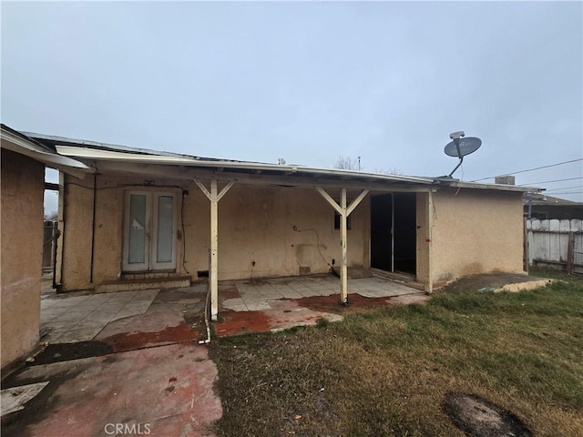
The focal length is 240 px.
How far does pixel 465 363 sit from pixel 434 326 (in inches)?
38.9

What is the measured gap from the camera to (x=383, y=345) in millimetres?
2967

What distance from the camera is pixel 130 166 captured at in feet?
10.8

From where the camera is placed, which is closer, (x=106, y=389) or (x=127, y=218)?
(x=106, y=389)

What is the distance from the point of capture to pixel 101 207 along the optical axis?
5.29 metres

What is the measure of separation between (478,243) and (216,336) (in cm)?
668

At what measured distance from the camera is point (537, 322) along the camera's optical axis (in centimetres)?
380

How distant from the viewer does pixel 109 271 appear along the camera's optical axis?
5.30 m

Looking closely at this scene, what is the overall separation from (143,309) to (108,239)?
220cm

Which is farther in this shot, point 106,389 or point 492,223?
point 492,223

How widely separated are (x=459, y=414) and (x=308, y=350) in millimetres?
1447

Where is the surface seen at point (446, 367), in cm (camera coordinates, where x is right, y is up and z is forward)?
(162, -156, 253)

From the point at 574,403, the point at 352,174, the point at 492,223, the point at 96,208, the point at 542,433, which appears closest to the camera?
the point at 542,433

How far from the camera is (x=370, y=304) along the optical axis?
4520 mm

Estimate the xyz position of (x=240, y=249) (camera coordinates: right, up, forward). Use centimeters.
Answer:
(-134, -84, 645)

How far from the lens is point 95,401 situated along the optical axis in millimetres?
1973

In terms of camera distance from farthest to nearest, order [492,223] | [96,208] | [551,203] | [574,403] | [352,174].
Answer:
[551,203]
[492,223]
[96,208]
[352,174]
[574,403]

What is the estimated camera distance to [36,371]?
7.75 ft

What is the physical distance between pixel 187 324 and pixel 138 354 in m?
0.84

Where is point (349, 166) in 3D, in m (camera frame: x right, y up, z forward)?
(5.23, 4.73, 21.91)

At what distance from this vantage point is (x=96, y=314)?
12.5 feet

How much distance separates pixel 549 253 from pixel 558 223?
1070 mm

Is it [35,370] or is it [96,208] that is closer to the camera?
[35,370]
